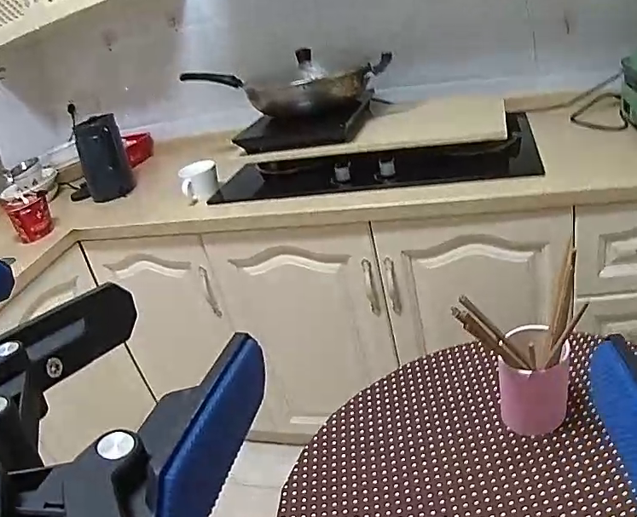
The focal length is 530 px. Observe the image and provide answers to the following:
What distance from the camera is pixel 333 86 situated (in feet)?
3.700

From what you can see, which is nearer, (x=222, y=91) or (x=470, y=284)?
(x=470, y=284)

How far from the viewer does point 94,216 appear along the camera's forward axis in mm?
1318

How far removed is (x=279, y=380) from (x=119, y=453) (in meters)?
1.293

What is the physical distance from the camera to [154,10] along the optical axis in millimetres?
1512

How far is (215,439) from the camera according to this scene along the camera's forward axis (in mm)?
99

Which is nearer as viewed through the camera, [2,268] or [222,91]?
[2,268]

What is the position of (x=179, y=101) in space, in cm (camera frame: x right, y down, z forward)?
(-47.9, -50.5, 166.0)

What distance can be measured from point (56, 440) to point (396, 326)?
90.1 centimetres

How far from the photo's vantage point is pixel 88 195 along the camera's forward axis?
1486mm

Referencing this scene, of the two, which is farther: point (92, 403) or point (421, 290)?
point (92, 403)

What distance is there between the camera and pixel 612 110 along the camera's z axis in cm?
118.8

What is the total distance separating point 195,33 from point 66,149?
0.627 meters

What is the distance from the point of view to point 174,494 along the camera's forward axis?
0.267ft

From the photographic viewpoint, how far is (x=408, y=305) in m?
1.111

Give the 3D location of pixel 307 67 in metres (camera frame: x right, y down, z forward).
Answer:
(-0.037, -0.452, 1.200)

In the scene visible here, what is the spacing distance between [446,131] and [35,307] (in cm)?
104.5

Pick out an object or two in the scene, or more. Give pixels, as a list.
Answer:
- chopsticks [561, 316]
